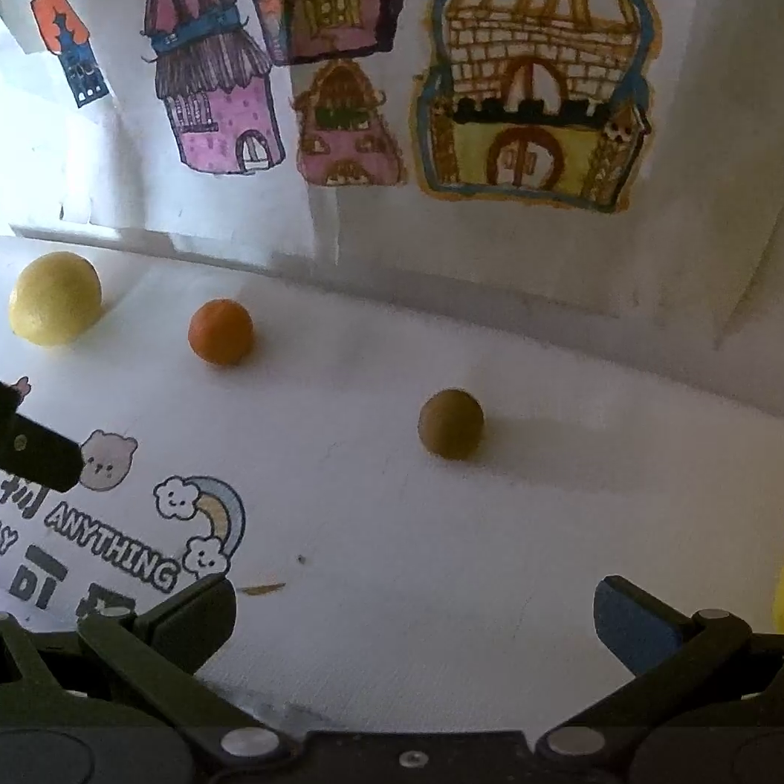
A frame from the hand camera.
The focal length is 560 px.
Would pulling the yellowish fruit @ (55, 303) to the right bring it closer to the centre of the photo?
Yes
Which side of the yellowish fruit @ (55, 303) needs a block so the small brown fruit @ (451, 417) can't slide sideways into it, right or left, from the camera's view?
Right
